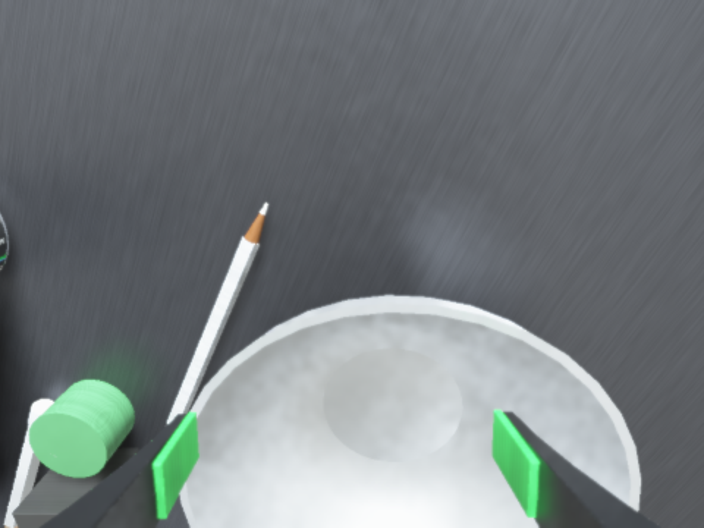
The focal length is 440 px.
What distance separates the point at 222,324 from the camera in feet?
0.632

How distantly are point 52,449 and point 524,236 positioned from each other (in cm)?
23.1

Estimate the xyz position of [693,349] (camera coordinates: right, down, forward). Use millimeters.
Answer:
(143, 36, 191)

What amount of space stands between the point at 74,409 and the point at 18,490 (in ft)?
0.288

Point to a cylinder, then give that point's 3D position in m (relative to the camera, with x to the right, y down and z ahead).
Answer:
[82, 429], at (-0.122, 0.075, 0.193)

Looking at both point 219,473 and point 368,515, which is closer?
point 219,473

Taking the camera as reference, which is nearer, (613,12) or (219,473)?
(613,12)

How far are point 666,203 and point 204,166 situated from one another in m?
0.179

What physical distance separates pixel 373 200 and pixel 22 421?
0.723 ft

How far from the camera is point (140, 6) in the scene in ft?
0.508

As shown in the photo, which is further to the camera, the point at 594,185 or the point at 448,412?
the point at 448,412

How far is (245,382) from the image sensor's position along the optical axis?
17.1 centimetres

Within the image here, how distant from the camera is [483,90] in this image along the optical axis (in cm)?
15.9

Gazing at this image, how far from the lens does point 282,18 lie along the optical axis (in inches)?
6.07

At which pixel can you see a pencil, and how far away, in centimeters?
(219, 316), 18.9 centimeters

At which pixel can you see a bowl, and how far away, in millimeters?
[392,421], 207 millimeters

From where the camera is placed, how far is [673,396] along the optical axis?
0.199m

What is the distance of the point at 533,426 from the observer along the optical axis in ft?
0.606

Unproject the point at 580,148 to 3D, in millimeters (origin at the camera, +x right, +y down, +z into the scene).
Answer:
(84, -42, 165)

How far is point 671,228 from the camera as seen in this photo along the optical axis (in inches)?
6.82
